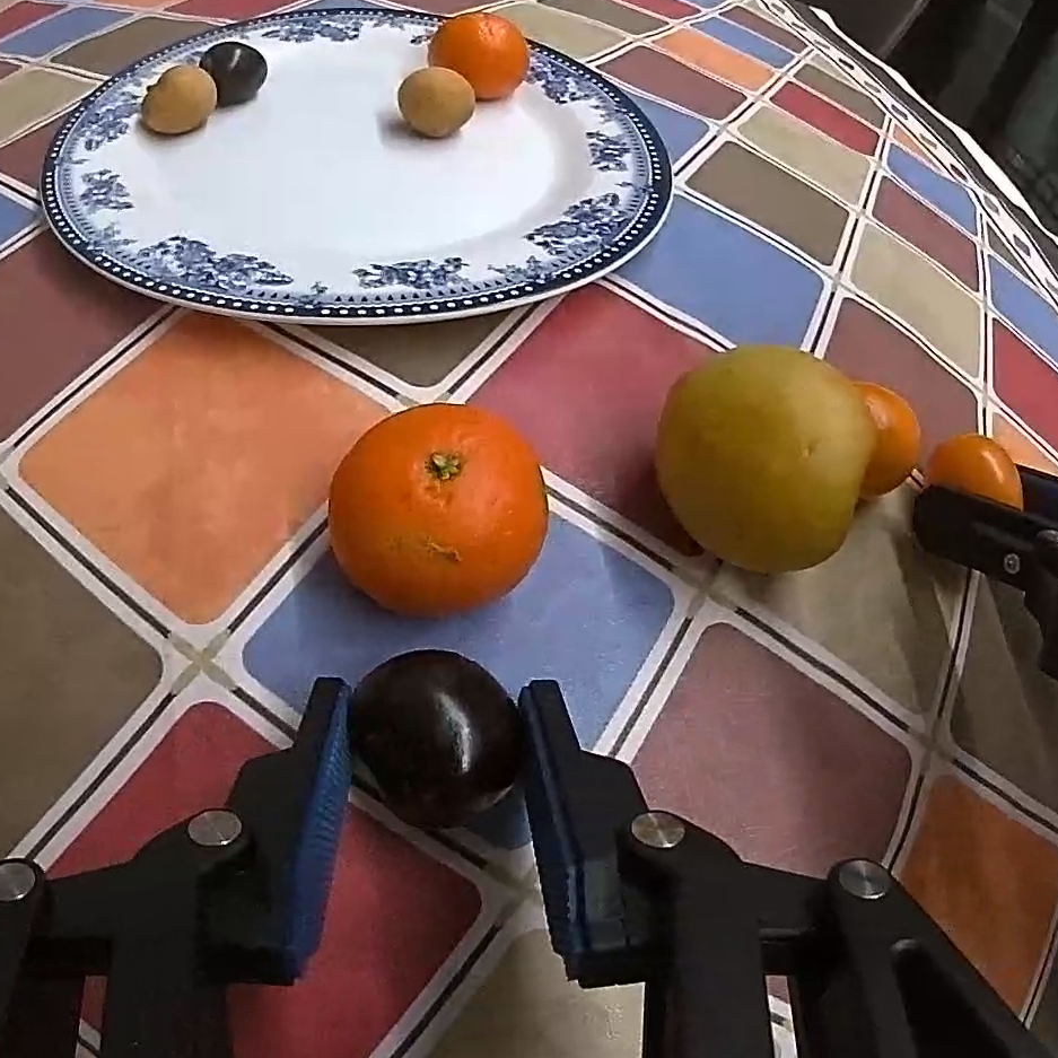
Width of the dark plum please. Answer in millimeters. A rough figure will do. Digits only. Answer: 28
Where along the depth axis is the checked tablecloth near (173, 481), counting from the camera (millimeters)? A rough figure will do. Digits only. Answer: 146
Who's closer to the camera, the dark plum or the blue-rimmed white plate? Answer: dark plum
